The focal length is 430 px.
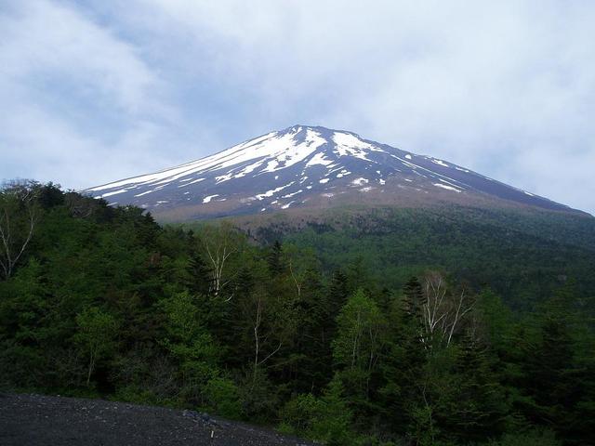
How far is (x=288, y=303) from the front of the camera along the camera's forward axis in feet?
79.5

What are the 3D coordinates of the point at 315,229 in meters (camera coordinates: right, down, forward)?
(3.37, 1.30, 79.38)

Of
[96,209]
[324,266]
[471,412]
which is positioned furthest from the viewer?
[324,266]

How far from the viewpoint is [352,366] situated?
862 inches

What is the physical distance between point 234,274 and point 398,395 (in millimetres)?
11935

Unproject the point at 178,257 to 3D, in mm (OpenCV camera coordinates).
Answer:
(-7763, 2283, 27953)

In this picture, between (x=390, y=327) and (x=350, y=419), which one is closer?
(x=350, y=419)

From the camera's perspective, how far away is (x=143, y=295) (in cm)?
2314

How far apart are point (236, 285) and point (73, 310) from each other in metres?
9.70

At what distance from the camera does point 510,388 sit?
24.0 m

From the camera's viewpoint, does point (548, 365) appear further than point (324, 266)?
No

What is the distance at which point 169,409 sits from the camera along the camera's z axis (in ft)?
45.9

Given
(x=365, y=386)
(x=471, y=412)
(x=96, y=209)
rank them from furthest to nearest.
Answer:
(x=96, y=209)
(x=365, y=386)
(x=471, y=412)

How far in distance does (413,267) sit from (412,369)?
37092 mm

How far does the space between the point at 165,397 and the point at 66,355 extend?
4724 millimetres

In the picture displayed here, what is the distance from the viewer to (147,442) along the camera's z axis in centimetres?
981

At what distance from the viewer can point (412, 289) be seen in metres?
26.5

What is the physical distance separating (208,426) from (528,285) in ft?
158

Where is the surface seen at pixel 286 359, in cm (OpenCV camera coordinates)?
(-58, 738, 2314)

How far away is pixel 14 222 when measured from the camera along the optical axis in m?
23.7

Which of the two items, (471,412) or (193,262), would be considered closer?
(471,412)

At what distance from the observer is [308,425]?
17875 millimetres

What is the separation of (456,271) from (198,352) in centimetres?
4319
